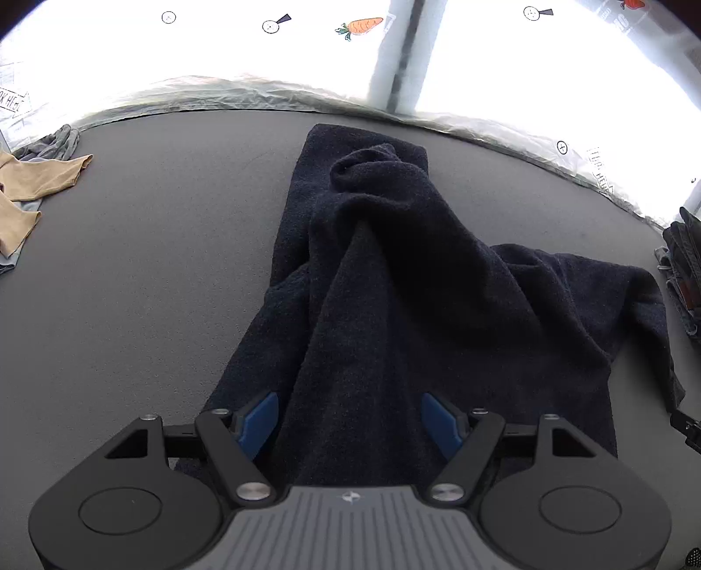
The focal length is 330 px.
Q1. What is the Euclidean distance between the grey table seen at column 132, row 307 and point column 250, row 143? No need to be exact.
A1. 0.27 m.

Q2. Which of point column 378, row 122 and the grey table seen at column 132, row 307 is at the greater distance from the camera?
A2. Point column 378, row 122.

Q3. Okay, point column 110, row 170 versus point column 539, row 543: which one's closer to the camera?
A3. Point column 539, row 543.

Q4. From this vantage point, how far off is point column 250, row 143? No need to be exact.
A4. 0.37 m.

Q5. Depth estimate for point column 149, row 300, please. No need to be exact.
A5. 0.24 m.

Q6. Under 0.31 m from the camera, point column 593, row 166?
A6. No.

